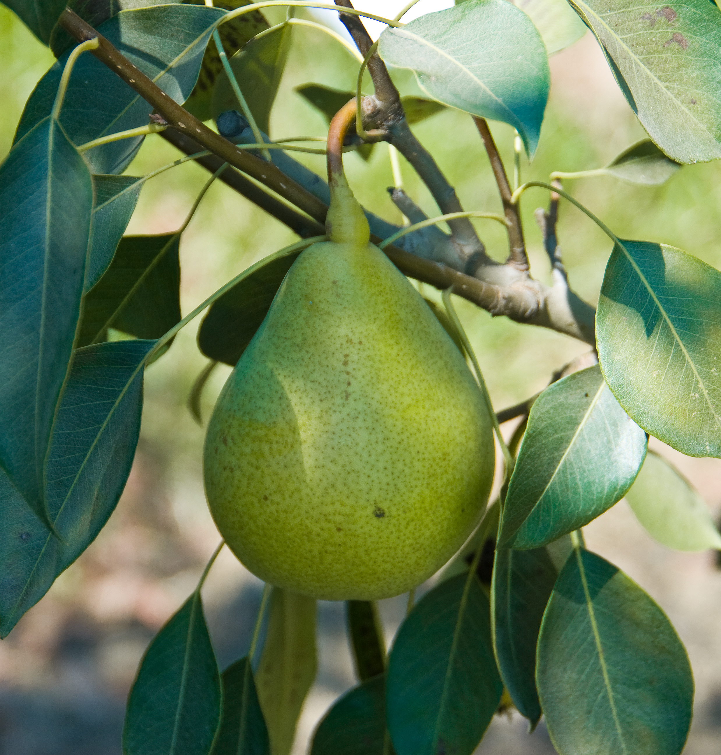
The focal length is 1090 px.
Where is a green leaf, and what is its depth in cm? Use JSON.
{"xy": [113, 97], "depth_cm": 26.7}
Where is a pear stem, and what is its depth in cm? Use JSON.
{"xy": [337, 142], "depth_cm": 26.3}
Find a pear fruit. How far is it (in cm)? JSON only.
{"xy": [350, 430], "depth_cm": 25.4}
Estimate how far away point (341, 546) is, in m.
0.256
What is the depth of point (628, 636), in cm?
29.1
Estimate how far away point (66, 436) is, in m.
0.251
